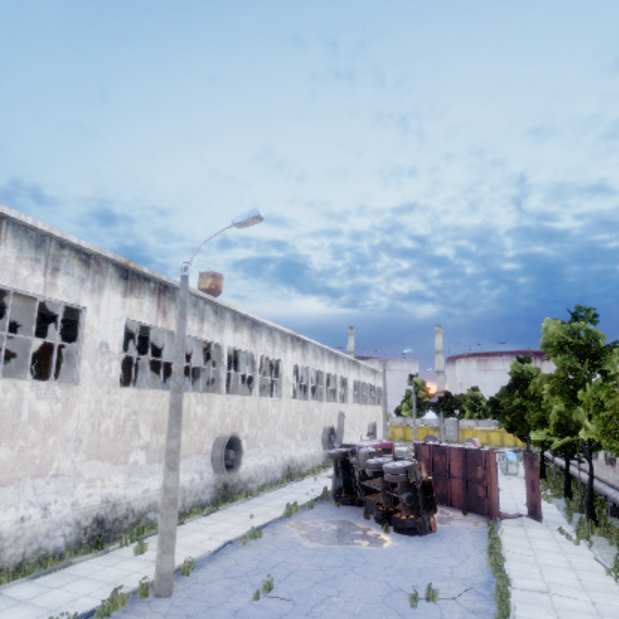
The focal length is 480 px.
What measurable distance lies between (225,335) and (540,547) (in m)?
16.4

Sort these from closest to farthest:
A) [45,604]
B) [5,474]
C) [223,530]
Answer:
[45,604]
[5,474]
[223,530]

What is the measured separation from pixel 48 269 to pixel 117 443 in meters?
6.73

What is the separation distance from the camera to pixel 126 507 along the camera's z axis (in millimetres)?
17143

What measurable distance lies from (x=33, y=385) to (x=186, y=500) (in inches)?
390

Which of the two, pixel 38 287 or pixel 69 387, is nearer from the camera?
pixel 38 287

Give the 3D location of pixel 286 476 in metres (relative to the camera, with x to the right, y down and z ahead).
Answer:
(-1.70, 11.24, 32.01)

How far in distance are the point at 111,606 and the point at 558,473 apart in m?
39.2

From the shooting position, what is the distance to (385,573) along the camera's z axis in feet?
48.7

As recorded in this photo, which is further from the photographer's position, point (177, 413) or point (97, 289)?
point (97, 289)

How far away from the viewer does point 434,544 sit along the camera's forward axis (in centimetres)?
1837

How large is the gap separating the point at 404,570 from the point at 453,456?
1143cm

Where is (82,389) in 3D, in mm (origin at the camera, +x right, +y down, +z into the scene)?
(-7649, 2714, 15432)

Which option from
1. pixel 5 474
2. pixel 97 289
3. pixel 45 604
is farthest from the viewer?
pixel 97 289

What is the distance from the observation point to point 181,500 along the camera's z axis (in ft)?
67.2

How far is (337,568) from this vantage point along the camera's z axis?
14995mm

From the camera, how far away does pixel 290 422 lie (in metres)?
33.3

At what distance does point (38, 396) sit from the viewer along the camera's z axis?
13742mm

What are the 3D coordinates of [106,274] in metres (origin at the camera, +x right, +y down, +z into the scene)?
(-7.42, -1.25, 16.81)

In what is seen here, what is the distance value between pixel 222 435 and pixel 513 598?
1433 cm

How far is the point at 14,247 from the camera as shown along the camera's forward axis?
1323 centimetres

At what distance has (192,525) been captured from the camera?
1927 centimetres

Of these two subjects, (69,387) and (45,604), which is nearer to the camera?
(45,604)
